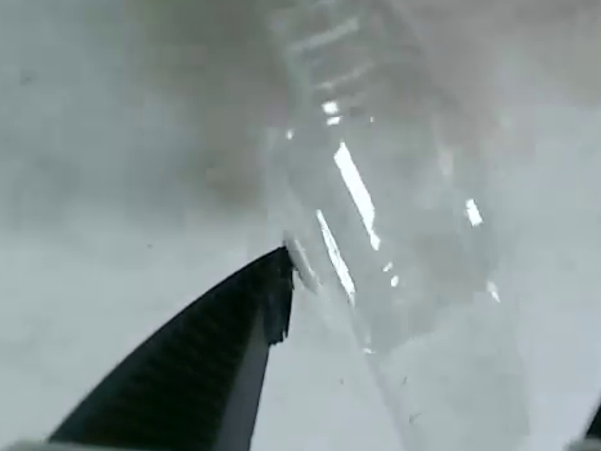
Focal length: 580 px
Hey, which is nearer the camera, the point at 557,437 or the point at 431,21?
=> The point at 431,21
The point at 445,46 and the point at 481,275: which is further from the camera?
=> The point at 481,275
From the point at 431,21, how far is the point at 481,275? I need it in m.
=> Roughly 0.079 m
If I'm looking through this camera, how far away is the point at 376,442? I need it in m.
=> Roughly 0.202 m
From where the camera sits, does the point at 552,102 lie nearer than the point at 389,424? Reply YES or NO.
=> YES
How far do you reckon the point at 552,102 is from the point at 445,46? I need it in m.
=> Roughly 0.034 m
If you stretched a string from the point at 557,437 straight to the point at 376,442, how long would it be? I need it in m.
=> Roughly 0.076 m
